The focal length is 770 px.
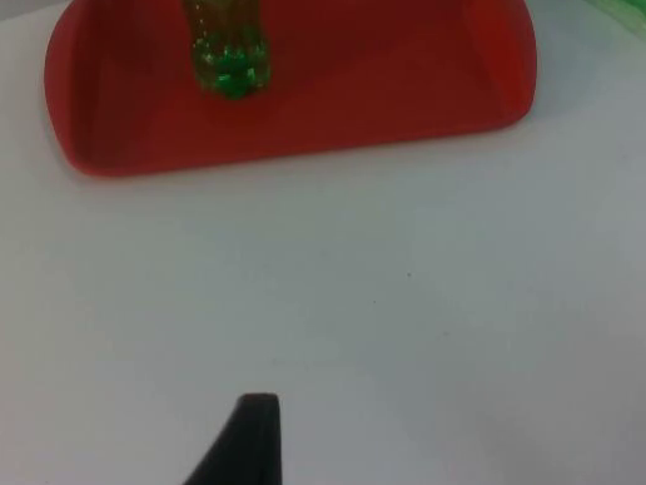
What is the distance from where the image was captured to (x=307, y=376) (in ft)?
1.486

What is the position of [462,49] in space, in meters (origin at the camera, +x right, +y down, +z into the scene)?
(0.115, -0.159, 0.637)

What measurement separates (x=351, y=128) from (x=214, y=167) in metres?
0.108

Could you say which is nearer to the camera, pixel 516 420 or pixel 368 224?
pixel 516 420

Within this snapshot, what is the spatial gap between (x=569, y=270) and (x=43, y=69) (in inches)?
17.98

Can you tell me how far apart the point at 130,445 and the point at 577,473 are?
0.242 m

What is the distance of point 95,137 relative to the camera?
0.584 metres

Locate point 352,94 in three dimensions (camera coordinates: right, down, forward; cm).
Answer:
(2.3, -11.7, 60.8)

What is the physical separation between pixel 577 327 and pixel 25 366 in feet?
1.095

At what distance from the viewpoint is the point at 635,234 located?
0.510 m

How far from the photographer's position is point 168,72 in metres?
0.637

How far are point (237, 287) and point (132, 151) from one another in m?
0.155

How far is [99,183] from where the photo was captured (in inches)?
22.15

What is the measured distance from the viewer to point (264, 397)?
430mm

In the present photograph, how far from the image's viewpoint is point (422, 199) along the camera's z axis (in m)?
0.539

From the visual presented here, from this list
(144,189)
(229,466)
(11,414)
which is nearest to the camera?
(229,466)

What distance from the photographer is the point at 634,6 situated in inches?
25.52

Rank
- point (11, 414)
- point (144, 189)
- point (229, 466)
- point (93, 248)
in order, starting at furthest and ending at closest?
1. point (144, 189)
2. point (93, 248)
3. point (11, 414)
4. point (229, 466)

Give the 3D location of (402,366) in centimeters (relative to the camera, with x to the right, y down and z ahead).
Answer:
(4.7, 7.3, 45.5)

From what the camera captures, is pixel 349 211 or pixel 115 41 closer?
pixel 349 211

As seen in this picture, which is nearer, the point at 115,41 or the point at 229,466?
the point at 229,466

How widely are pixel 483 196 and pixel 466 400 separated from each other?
0.159 m

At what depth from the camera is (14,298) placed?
49.8 cm
